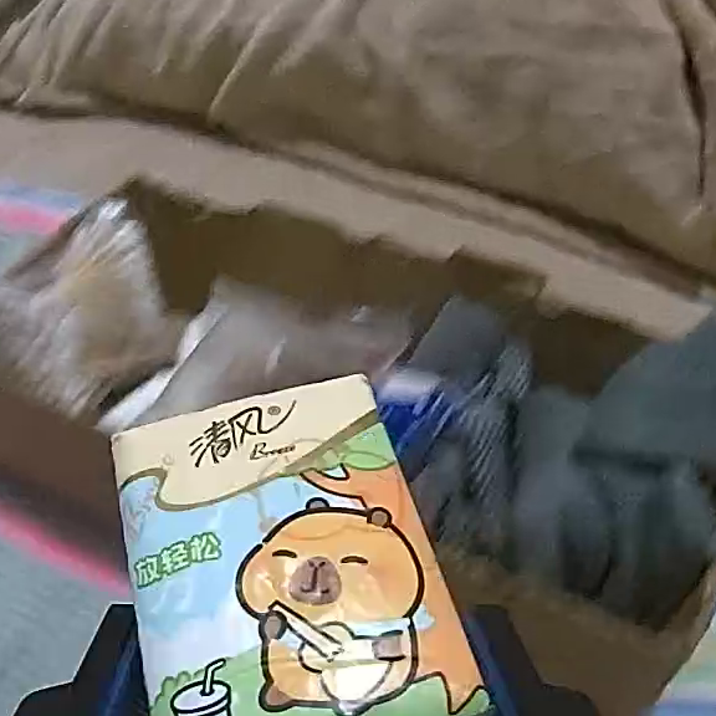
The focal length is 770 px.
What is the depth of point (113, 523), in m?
0.260
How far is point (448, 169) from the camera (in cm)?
46.9
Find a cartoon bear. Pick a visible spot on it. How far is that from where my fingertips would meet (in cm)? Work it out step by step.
Where the fingertips would meet: at (311, 633), depth ~ 12.9 cm
Cartoon bear: at (327, 592), depth ~ 10.4 cm
Ahead = object depth - fingertip depth = 10.4 - 12.9 = -2.5 cm
Right of the fingertips ~ 0.2 cm
Down from the fingertips ~ -1.3 cm
Total distance = sqrt(ahead**2 + right**2 + down**2) = sqrt((-2.5)**2 + 0.2**2 + (-1.3)**2) = 2.8 cm
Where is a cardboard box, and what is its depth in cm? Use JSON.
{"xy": [320, 266], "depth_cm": 29.6}
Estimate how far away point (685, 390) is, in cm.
20.5
